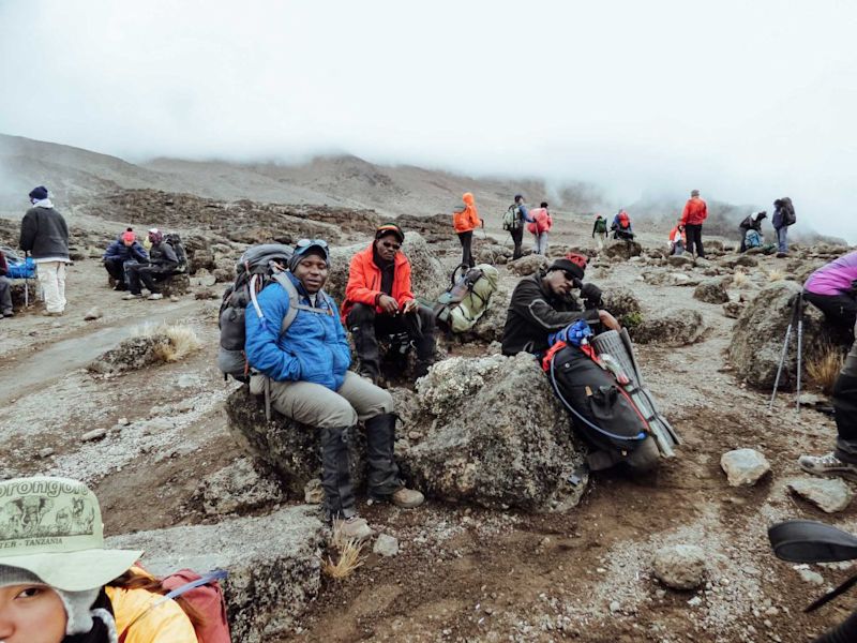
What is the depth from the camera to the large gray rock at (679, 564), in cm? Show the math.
Edges: (652, 568), (706, 568)
True span across the view ≈ 34.6 cm
Span in pixels = 706 − 652 = 54 px
Focal length ≈ 470 px
Depth = focal length × true span ÷ span in pixels = 470 × 34.6 ÷ 54 = 301.1 cm
